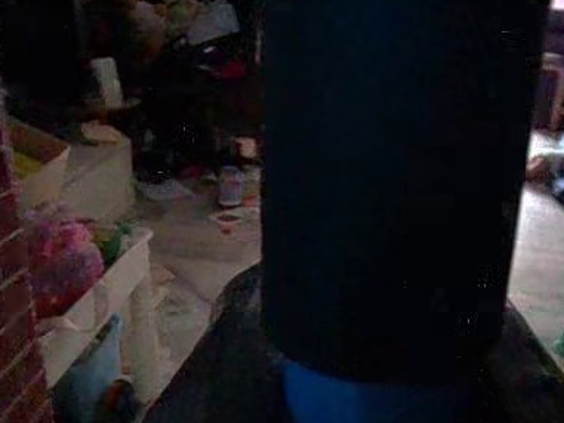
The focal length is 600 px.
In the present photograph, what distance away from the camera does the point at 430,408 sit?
0.06 meters

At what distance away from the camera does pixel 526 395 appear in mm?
61

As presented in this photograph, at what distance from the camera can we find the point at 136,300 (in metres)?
1.22

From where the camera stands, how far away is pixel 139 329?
124.3 cm

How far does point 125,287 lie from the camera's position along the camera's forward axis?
44.56 inches

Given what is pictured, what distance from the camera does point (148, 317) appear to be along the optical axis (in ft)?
4.13

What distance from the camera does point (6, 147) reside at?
2.279 feet
